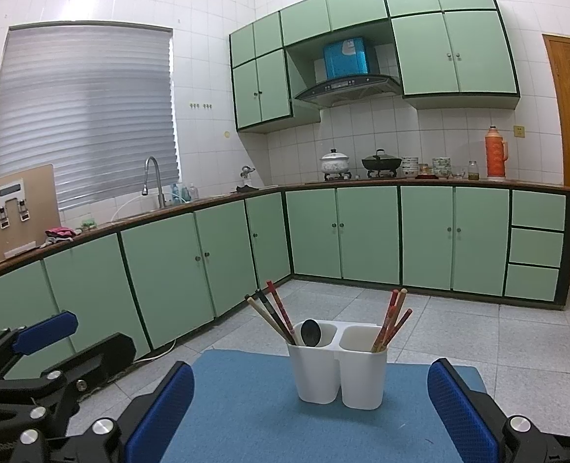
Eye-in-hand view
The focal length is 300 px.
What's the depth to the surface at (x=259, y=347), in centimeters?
Approximately 153.1 cm
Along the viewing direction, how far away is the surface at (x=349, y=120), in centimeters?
Approximately 250.7 cm
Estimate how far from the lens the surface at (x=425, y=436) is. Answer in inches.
Approximately 12.4 in
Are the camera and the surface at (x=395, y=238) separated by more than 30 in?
Yes
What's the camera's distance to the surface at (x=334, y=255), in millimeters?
Approximately 2255 mm
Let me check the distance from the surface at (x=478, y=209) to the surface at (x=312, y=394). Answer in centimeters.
Approximately 163.3 cm
